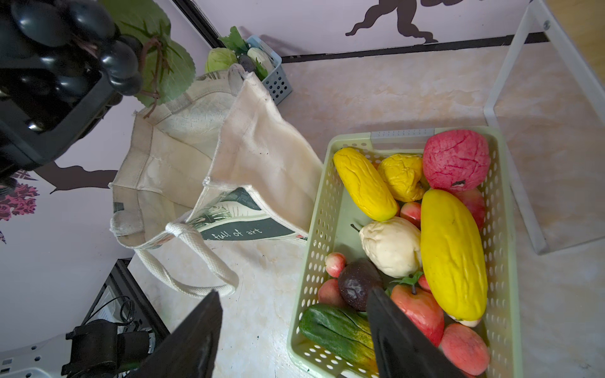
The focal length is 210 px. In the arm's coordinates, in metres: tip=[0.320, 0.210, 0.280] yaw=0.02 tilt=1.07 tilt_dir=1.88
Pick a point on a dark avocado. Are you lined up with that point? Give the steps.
Dark avocado: at (357, 283)
Spot straight below the gripper: (379, 306)
Error right in the image ≈ -0.013 m
Error up in the image ≈ 0.024 m
Image right, in the arm's axes = (cos(yaw), sin(yaw)) = (cos(0.02), sin(0.02)) = (1.000, 0.020)
Image up, in the arm's axes = (-sin(yaw), cos(yaw)) = (-0.020, 1.000)
Move = error right × image right + error up × image up = -0.013 × (1.000, 0.020) + 0.024 × (-0.020, 1.000) = (-0.013, 0.024) m
Target = tip + move = (0.320, 0.210) + (-0.013, 0.024) = (0.307, 0.234) m
Length of the move = √((-0.013)² + 0.024²) = 0.027 m
Lined up (within 0.02 m)? 0.027 ≥ 0.02, so no
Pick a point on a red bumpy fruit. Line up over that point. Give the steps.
Red bumpy fruit: at (456, 160)
Spot straight below the gripper: (379, 306)
Error right in the image ≈ 0.121 m
Error up in the image ≈ 0.126 m
Image right, in the arm's axes = (cos(yaw), sin(yaw)) = (cos(0.02), sin(0.02)) = (1.000, 0.020)
Image up, in the arm's axes = (-sin(yaw), cos(yaw)) = (-0.020, 1.000)
Move = error right × image right + error up × image up = 0.121 × (1.000, 0.020) + 0.126 × (-0.020, 1.000) = (0.118, 0.128) m
Target = tip + move = (0.320, 0.210) + (0.118, 0.128) = (0.438, 0.338) m
Length of the move = √(0.118² + 0.128²) = 0.174 m
Lined up before the move (within 0.02 m)? 0.174 ≥ 0.02, so no
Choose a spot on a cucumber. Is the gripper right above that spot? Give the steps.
Cucumber: at (337, 330)
Spot straight below the gripper: (379, 306)
Error right in the image ≈ -0.043 m
Error up in the image ≈ -0.023 m
Image right, in the arm's axes = (cos(yaw), sin(yaw)) = (cos(0.02), sin(0.02)) = (1.000, 0.020)
Image up, in the arm's axes = (-sin(yaw), cos(yaw)) = (-0.020, 1.000)
Move = error right × image right + error up × image up = -0.043 × (1.000, 0.020) + (-0.023) × (-0.020, 1.000) = (-0.043, -0.024) m
Target = tip + move = (0.320, 0.210) + (-0.043, -0.024) = (0.277, 0.186) m
Length of the move = √((-0.043)² + (-0.024)²) = 0.049 m
Lined up (within 0.02 m)? 0.049 ≥ 0.02, so no
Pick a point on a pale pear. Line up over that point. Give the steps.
Pale pear: at (391, 250)
Spot straight below the gripper: (379, 306)
Error right in the image ≈ 0.035 m
Error up in the image ≈ 0.054 m
Image right, in the arm's axes = (cos(yaw), sin(yaw)) = (cos(0.02), sin(0.02)) = (1.000, 0.020)
Image up, in the arm's axes = (-sin(yaw), cos(yaw)) = (-0.020, 1.000)
Move = error right × image right + error up × image up = 0.035 × (1.000, 0.020) + 0.054 × (-0.020, 1.000) = (0.034, 0.055) m
Target = tip + move = (0.320, 0.210) + (0.034, 0.055) = (0.354, 0.265) m
Length of the move = √(0.034² + 0.055²) = 0.065 m
Lined up before the move (within 0.02 m)? 0.065 ≥ 0.02, so no
